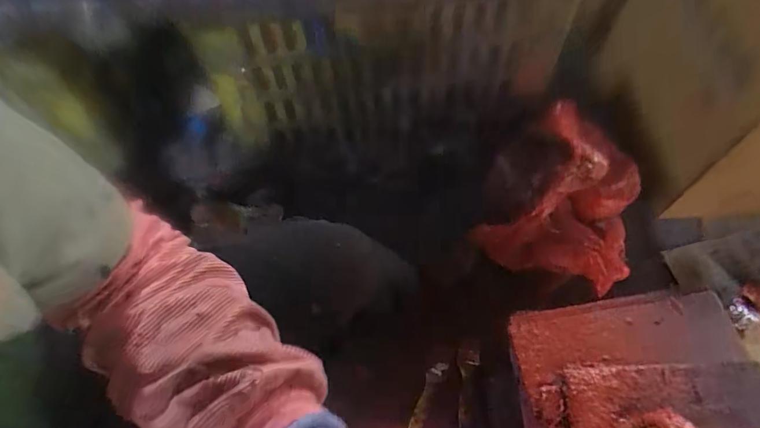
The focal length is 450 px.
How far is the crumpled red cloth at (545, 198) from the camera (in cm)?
64.7
